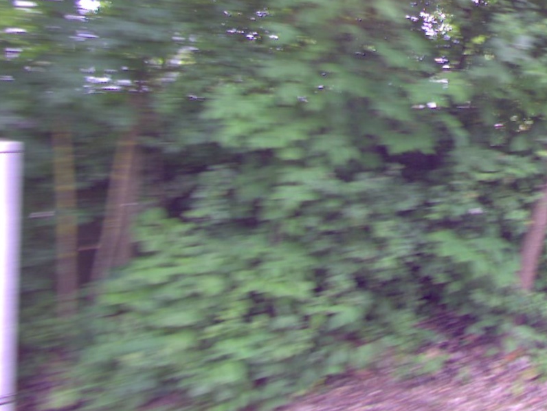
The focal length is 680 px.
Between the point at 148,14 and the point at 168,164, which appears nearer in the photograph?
the point at 148,14

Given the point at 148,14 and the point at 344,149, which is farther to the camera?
the point at 344,149

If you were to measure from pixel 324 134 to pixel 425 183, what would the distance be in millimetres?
905

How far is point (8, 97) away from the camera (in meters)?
3.04

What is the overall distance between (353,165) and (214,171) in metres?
0.66

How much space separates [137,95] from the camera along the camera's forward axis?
3.30 m

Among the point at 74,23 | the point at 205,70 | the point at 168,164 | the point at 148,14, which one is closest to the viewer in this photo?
the point at 148,14

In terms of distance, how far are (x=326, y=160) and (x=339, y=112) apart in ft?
1.50

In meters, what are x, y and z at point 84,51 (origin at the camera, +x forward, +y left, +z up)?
(3.01, 0.77, 0.62)

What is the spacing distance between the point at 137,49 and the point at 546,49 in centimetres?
202

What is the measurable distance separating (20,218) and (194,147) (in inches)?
41.2

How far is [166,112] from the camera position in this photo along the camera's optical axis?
3267 mm

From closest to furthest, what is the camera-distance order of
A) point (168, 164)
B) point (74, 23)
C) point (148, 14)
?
point (148, 14), point (74, 23), point (168, 164)

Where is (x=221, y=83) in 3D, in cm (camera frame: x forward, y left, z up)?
(327, 24, 55)

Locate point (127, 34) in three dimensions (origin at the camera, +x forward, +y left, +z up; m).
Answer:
(2.93, 0.59, 0.68)

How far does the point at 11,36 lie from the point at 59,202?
755 millimetres

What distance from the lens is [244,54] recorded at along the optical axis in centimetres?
349

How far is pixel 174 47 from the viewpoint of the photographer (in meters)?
3.14

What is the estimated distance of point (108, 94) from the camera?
3.48 metres

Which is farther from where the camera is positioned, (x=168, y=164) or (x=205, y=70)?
(x=168, y=164)

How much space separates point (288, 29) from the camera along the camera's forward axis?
9.10 feet

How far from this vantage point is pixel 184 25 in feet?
10.7

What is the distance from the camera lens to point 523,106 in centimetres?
316
